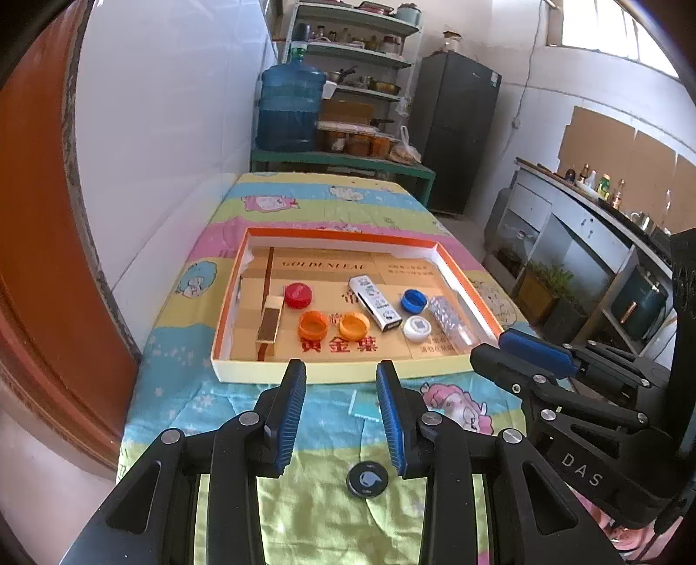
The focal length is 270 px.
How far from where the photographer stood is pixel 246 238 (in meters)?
0.34

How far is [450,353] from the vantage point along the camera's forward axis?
0.28 m

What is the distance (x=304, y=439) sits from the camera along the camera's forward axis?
0.18m

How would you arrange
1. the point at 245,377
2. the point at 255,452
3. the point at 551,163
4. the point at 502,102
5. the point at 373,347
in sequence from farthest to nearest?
the point at 502,102 → the point at 551,163 → the point at 373,347 → the point at 245,377 → the point at 255,452

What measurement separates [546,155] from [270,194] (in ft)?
6.80

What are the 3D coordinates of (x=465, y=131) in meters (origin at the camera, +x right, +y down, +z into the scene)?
(1.007, -1.365, 1.724)

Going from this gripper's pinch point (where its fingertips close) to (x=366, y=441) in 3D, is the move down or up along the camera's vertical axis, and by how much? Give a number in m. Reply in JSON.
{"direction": "down", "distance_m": 0.080}

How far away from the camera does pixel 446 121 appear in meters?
1.67

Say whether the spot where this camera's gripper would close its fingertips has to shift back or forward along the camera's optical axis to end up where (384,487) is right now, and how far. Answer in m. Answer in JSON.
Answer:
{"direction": "forward", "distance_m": 0.023}

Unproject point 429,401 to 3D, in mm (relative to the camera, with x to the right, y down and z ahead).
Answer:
(81, 96, 226)

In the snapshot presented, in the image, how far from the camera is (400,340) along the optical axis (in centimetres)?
28.1

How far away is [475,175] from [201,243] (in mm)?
2392

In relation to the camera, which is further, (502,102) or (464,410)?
(502,102)

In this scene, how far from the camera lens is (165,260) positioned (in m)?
0.27

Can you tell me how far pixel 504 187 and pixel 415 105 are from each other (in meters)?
1.02

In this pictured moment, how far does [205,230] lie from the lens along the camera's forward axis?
0.41 m

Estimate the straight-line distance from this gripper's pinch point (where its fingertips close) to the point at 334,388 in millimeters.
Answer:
103

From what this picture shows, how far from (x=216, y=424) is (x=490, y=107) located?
255.7 centimetres

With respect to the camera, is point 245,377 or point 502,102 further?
point 502,102

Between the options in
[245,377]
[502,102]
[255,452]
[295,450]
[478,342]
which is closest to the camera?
[255,452]

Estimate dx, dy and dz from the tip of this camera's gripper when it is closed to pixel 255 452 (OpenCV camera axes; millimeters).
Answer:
(-26, 11, -63)

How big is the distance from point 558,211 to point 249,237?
4.588 feet

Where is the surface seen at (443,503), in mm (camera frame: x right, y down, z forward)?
(23, 46, 44)

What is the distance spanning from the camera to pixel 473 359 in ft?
0.47

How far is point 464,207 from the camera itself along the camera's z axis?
2218 mm

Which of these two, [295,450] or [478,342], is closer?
[295,450]

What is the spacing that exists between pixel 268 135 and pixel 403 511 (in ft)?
3.90
